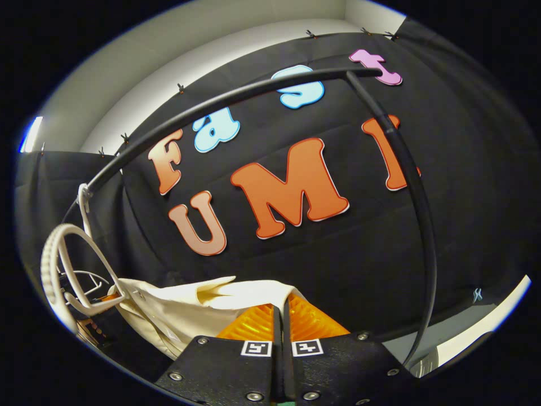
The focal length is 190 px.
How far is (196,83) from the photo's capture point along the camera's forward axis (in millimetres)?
742

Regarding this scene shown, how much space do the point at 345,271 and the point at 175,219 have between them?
862mm

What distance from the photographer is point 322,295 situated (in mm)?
694

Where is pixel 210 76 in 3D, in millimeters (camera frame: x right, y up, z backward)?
(-334, 781, -711)

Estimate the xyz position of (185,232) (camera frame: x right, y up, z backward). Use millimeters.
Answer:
(-437, -166, -844)

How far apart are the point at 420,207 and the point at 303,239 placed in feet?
1.756

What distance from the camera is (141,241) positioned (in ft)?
2.875

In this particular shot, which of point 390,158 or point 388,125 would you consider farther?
point 390,158

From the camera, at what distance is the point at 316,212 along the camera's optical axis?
636 mm

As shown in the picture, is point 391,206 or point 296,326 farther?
point 391,206

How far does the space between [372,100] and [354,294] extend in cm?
82.5

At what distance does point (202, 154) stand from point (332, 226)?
0.660m

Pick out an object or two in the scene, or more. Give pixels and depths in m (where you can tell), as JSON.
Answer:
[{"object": "white hanger", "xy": [62, 265]}, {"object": "black rail", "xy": [231, 101], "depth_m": 0.169}]

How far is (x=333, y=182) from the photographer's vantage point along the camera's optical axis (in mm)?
601

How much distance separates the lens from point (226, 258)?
0.800 meters

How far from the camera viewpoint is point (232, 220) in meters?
0.746

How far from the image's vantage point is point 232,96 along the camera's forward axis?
0.164 m

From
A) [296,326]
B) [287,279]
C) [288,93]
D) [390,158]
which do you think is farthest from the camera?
[287,279]
